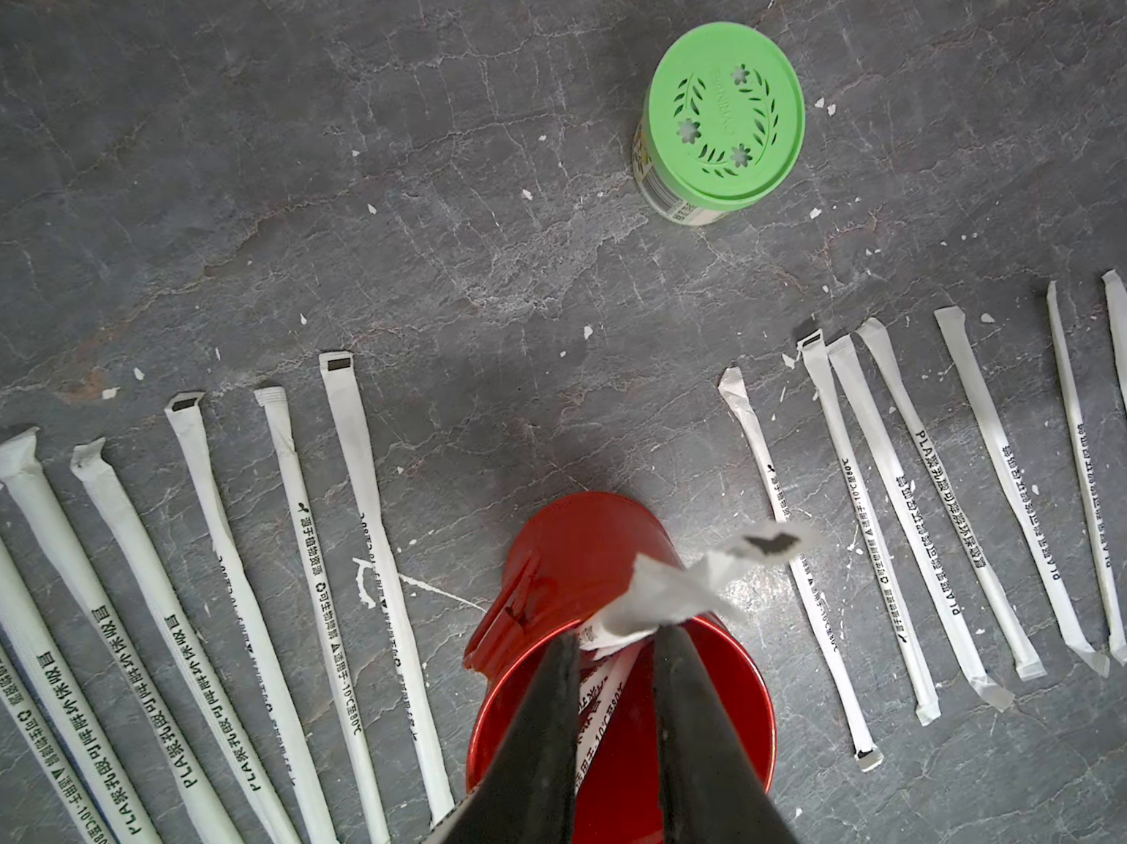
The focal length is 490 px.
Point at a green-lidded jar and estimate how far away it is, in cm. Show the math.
Location: (720, 134)
Endpoints: (644, 106), (800, 148)
Size in pixels = sqrt((800 - 644)^2 + (148 - 106)^2) = 162 px
Actual size: about 6.8 cm
Distance = focal length * actual size / size in pixels = 490 * 6.8 / 162 = 20.6 cm
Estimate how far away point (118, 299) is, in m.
0.217
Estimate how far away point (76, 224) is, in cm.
21.3
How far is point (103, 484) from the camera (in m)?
0.218
